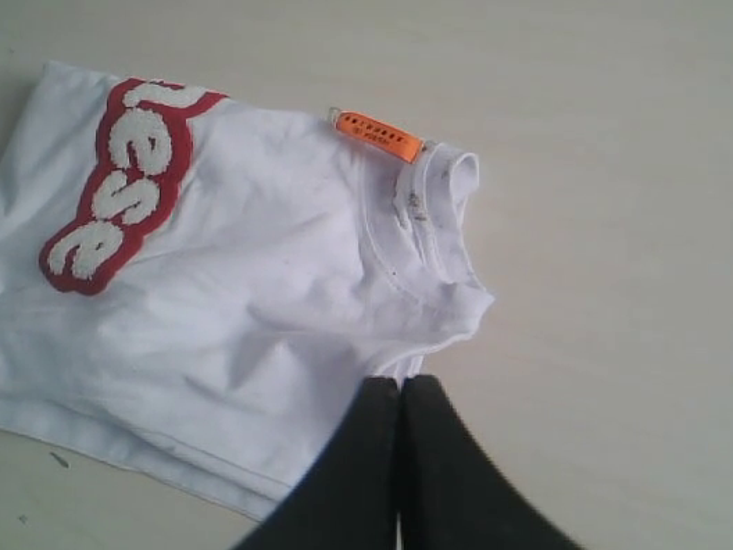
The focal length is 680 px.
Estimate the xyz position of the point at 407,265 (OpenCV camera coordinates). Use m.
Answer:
(0.022, -0.005, 0.372)

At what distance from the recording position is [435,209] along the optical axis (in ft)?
1.218

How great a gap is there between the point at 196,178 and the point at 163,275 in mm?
62

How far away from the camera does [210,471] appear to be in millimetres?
349

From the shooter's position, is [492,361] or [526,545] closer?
[526,545]

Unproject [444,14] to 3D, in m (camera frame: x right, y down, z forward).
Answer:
(0.055, -0.182, 0.470)

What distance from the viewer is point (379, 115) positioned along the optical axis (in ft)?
1.454

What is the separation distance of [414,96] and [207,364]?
0.708 feet

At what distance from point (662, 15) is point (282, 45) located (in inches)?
10.17

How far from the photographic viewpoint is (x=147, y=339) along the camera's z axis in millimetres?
362

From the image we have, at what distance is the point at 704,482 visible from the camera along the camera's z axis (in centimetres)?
32.3

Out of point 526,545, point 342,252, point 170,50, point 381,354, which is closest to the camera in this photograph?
point 526,545

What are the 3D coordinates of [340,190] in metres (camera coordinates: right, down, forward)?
(-0.015, -0.049, 0.397)

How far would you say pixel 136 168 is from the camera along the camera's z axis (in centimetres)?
40.9

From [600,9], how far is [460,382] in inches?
10.75

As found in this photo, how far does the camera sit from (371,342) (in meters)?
0.339

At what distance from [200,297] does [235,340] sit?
30 millimetres

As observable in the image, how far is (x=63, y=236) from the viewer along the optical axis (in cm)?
40.9

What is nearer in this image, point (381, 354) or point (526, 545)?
point (526, 545)

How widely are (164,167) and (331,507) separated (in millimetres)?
356

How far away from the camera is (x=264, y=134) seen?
40.7 cm

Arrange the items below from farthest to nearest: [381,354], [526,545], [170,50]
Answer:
[170,50], [381,354], [526,545]
